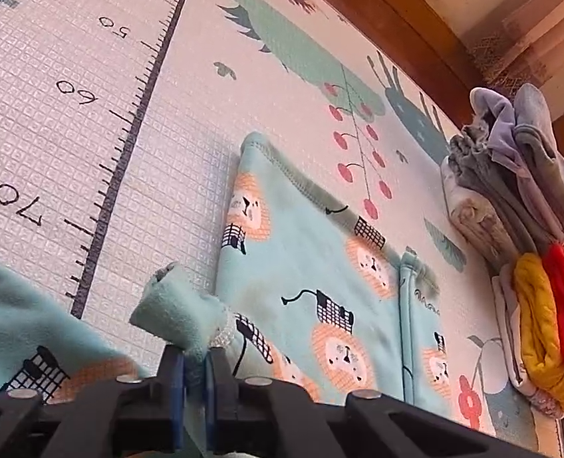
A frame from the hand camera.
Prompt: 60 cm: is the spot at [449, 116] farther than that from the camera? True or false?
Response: true

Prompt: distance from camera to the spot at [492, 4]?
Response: about 147 cm

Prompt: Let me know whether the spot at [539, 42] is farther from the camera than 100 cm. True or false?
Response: true

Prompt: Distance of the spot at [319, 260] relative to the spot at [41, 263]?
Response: about 22 cm

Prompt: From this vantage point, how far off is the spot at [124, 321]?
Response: about 24 cm

